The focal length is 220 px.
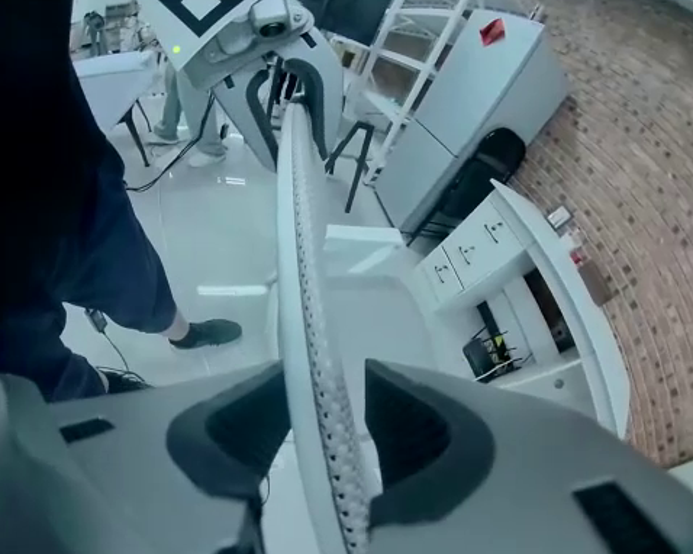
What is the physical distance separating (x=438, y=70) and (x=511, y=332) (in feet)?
5.749

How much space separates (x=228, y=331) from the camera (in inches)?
29.17

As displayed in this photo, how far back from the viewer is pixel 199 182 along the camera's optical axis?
1.061 meters

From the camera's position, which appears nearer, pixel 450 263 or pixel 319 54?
pixel 319 54

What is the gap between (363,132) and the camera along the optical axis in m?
0.979

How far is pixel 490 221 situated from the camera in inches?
36.72

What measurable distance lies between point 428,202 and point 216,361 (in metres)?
1.392

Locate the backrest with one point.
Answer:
(295, 253)

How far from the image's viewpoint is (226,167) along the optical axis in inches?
47.63

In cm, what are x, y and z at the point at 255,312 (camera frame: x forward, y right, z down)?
(85.8, -37.3, 15.2)

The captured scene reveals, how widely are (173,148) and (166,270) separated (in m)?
0.967

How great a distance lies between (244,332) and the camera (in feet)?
2.620

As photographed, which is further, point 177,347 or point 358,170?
point 358,170

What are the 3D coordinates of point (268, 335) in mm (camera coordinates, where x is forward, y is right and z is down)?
(834, -307, 239)

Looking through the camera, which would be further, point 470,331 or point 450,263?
point 470,331

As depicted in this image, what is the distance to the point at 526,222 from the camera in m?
0.769

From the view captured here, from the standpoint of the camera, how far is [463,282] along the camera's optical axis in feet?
3.571

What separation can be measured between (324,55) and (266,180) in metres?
1.365
